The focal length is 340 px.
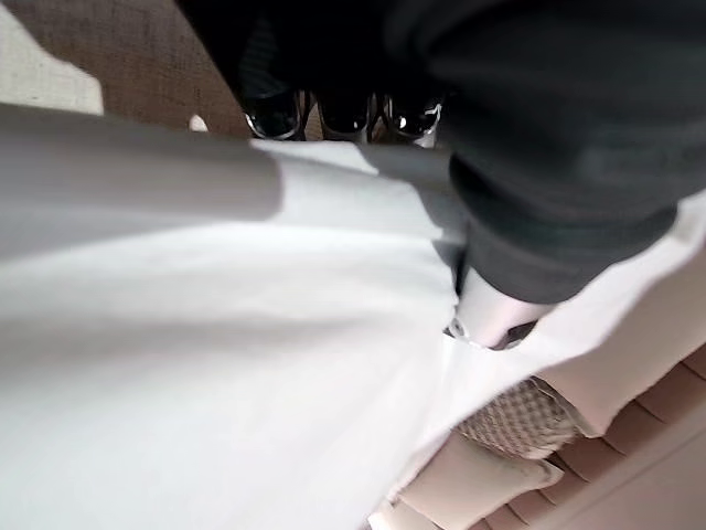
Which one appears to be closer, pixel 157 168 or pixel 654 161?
pixel 654 161

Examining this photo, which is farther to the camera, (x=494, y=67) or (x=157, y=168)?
(x=157, y=168)

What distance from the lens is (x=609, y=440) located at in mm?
871

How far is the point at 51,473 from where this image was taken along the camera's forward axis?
0.081m

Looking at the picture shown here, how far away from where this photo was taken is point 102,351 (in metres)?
0.091

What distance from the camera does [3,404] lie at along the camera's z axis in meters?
0.081

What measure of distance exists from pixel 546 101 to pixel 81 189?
113 mm

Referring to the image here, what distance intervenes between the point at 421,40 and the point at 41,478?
0.130m

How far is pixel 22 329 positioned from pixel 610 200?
0.143 metres

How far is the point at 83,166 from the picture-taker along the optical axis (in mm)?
90

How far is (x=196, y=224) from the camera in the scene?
104 mm

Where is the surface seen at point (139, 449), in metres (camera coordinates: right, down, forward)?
(-0.058, 0.043, 0.091)

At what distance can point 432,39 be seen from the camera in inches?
2.74

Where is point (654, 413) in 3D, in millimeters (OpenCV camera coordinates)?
(708, 310, 830)

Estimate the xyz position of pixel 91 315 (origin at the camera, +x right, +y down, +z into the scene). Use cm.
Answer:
(-7.3, 0.8, 9.4)

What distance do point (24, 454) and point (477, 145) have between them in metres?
0.130

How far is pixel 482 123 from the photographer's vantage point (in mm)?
79

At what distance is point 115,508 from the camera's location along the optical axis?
0.086 m

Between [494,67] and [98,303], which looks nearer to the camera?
[494,67]

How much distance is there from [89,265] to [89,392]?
34 millimetres

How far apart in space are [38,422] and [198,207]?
66 mm
